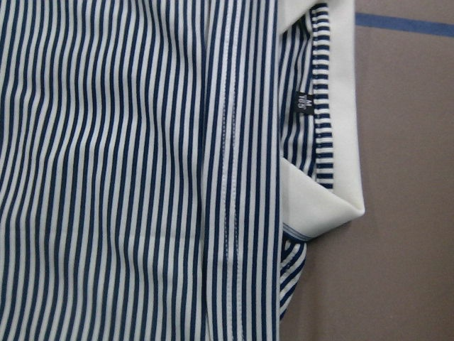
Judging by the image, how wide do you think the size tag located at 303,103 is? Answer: 1.3 centimeters
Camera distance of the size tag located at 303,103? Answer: 21.7 centimeters
